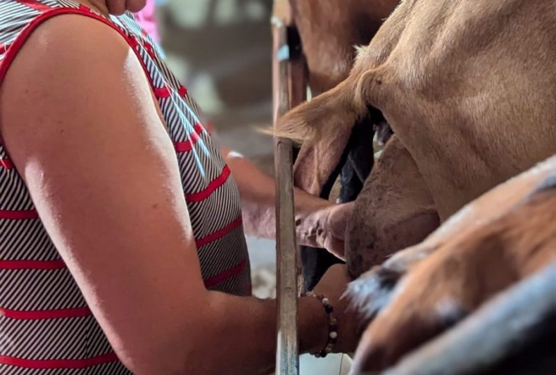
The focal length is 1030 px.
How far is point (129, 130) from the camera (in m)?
1.042
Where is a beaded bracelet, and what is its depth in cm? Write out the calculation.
Position in the image: (330, 326)
Edges: (324, 296), (329, 353)
Size in pixels = √((329 - 324)² + (353 - 296)²) = 57 px
Real size ≈ 6.3 cm
Depth = focal length × real size / size in pixels = 1030 × 6.3 / 57 = 113.8 cm
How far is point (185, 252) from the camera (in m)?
1.078
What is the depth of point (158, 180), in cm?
106.0
